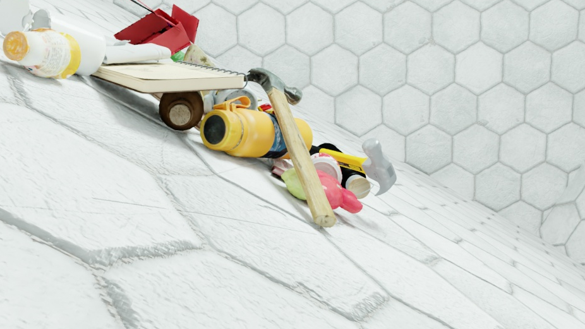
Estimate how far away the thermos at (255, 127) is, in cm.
94.5
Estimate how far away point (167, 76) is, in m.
0.85
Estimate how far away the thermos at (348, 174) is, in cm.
115.4
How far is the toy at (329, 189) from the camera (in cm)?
88.3
